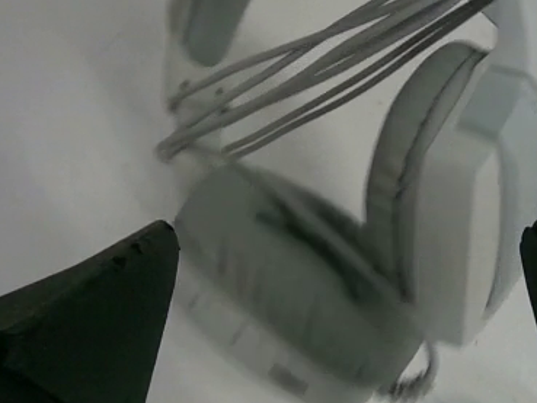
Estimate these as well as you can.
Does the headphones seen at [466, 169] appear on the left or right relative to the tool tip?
right

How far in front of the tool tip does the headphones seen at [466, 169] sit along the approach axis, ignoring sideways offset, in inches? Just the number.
1.2

